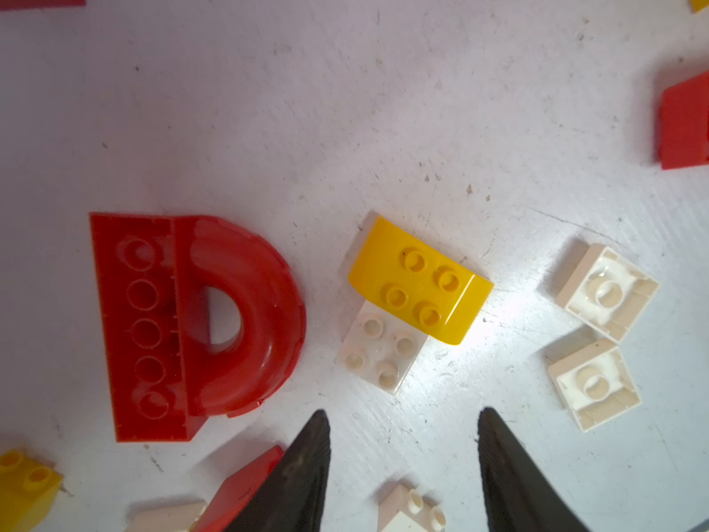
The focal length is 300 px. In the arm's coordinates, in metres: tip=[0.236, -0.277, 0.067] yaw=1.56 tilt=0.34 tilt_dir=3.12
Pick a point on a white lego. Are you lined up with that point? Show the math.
White lego: pixel (608, 291)
Where the gripper would land: (398, 356)
Error right in the image ≈ 0.093 m
Error up in the image ≈ 0.034 m
Image right, in the arm's axes = (cos(yaw), sin(yaw)) = (cos(1.56), sin(1.56)) = (0.011, 1.000)
Image up, in the arm's axes = (-sin(yaw), cos(yaw)) = (-1.000, 0.011)
Move = error right * image right + error up * image up = 0.093 * (0.011, 1.000) + 0.034 * (-1.000, 0.011) = (-0.033, 0.093) m
Target = tip + move = (0.236, -0.277) + (-0.033, 0.093) = (0.203, -0.184) m
Distance to move = sqrt((-0.033)^2 + 0.093^2) = 0.099 m
Lined up (within 0.02 m)? 0.099 >= 0.02, so no
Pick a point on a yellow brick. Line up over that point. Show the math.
Yellow brick: pixel (404, 275)
Where the gripper would land: (398, 356)
Error right in the image ≈ 0.003 m
Error up in the image ≈ 0.041 m
Image right, in the arm's axes = (cos(yaw), sin(yaw)) = (cos(1.56), sin(1.56)) = (0.011, 1.000)
Image up, in the arm's axes = (-sin(yaw), cos(yaw)) = (-1.000, 0.011)
Move = error right * image right + error up * image up = 0.003 * (0.011, 1.000) + 0.041 * (-1.000, 0.011) = (-0.041, 0.003) m
Target = tip + move = (0.236, -0.277) + (-0.041, 0.003) = (0.195, -0.274) m
Distance to move = sqrt((-0.041)^2 + 0.003^2) = 0.041 m
Lined up before moving (within 0.02 m)? 0.041 >= 0.02, so no
